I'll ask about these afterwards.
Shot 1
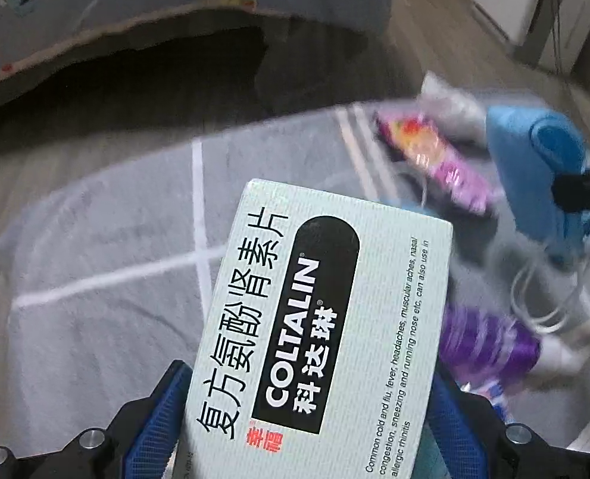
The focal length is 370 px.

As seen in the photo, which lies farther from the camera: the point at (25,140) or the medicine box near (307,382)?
point at (25,140)
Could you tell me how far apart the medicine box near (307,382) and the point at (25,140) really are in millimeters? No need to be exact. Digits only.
898
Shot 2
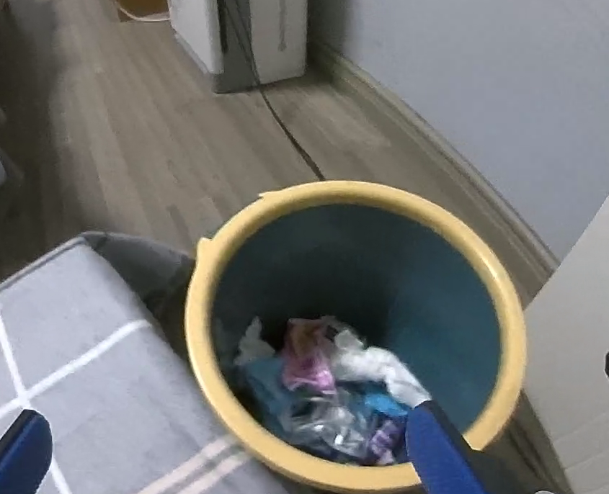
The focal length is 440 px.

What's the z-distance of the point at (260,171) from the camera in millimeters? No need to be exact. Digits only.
802
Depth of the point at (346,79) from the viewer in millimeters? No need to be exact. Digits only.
973
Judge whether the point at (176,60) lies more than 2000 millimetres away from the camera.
No
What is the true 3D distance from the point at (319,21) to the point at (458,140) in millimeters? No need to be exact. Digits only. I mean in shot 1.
377
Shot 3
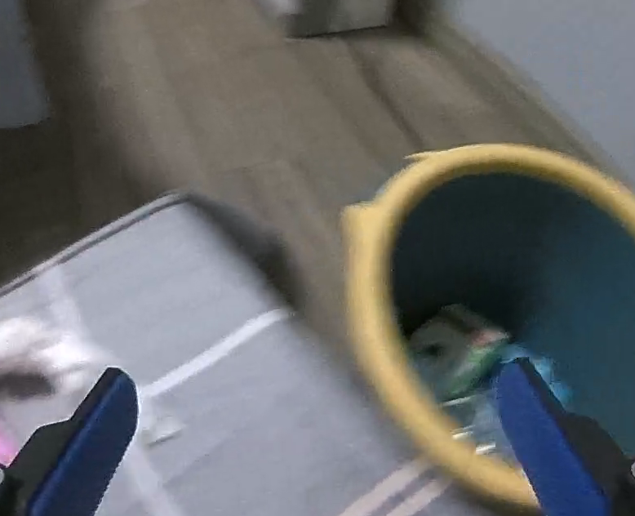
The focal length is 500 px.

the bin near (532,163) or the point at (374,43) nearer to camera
bin near (532,163)
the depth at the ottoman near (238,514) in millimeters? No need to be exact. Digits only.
227
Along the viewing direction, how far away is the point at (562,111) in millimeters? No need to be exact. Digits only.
710
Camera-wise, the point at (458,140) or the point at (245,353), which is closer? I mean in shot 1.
point at (245,353)
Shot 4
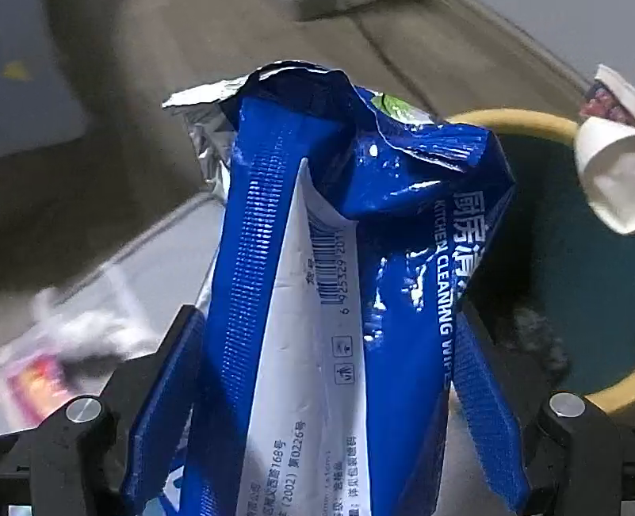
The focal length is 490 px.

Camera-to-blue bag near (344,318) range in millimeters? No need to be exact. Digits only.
116
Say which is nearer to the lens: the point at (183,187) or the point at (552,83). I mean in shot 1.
point at (183,187)
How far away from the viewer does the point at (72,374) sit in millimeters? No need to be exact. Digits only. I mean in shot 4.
323
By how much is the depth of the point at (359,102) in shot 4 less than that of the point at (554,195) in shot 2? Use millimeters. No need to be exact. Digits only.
475
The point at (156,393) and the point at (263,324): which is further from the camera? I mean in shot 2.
point at (263,324)
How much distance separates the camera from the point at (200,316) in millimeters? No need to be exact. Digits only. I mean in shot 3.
289
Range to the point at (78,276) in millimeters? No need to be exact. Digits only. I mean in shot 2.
349
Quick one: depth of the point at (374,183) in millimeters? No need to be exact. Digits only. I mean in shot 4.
117
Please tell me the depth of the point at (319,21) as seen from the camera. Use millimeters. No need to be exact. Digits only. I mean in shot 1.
512
